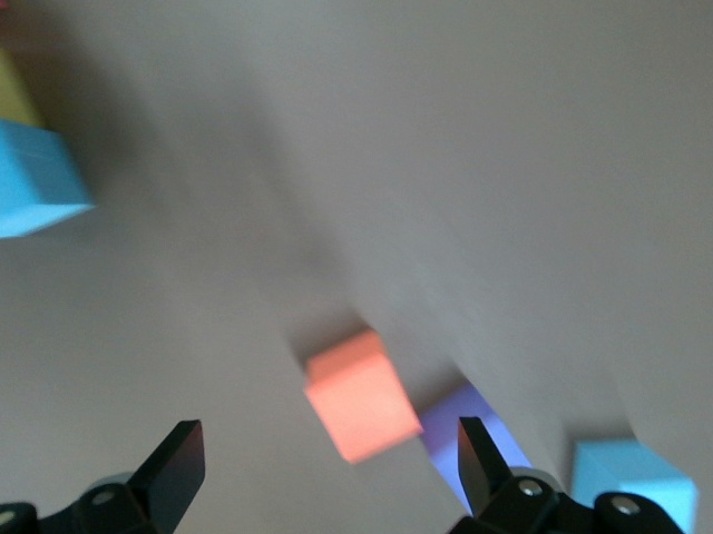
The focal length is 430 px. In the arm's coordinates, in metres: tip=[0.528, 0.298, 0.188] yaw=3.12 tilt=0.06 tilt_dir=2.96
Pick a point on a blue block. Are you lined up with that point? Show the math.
Blue block: at (42, 191)
Spot straight below the gripper: (328, 313)
Offset right in the picture ≈ -0.180 m
Offset up in the picture ≈ 0.096 m
Picture right, in the arm's axes = (cos(yaw), sin(yaw)) = (cos(3.12), sin(3.12)) = (-1.000, 0.022)
Picture up, in the arm's axes = (-sin(yaw), cos(yaw)) = (-0.022, -1.000)
Move = offset right × picture right + offset up × picture up = -0.180 × (-1.000, 0.022) + 0.096 × (-0.022, -1.000) = (0.178, -0.100) m
Target = tip + move = (0.528, 0.298) + (0.178, -0.100) = (0.706, 0.198) m
Distance to move = √(0.178² + (-0.100)²) = 0.204 m
Lined up (within 0.02 m)? 0.204 ≥ 0.02, so no
